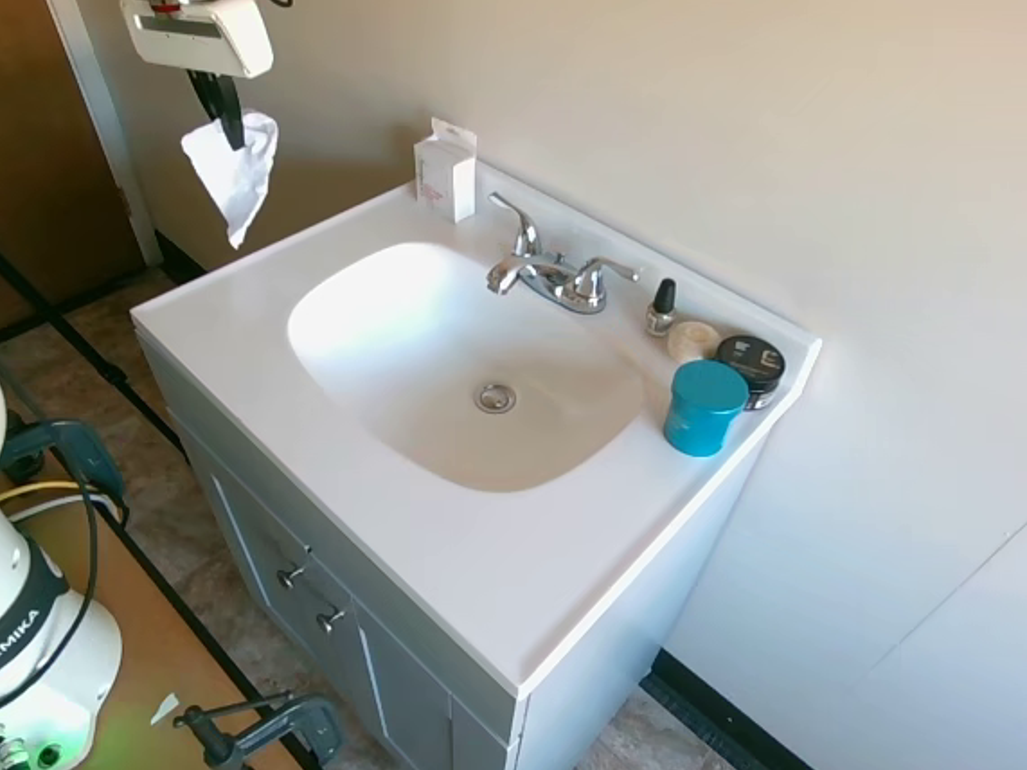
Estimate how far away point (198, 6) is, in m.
0.706
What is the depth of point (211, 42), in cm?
74.3
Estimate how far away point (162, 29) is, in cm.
77.6
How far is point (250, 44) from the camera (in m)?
0.730
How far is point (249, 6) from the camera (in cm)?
72.2
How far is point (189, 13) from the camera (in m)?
0.726
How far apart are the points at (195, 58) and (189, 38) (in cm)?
2.1
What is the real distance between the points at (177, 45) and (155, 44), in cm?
4.0
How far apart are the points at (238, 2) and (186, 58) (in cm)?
11.1
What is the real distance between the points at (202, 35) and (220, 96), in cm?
7.3
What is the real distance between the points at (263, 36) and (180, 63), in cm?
12.6
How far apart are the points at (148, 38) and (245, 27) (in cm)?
16.2
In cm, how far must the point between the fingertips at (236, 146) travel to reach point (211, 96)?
6.7
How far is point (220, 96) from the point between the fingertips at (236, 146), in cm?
7.0
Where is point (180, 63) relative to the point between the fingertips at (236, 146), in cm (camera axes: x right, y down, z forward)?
-3.8, -7.0, -6.9
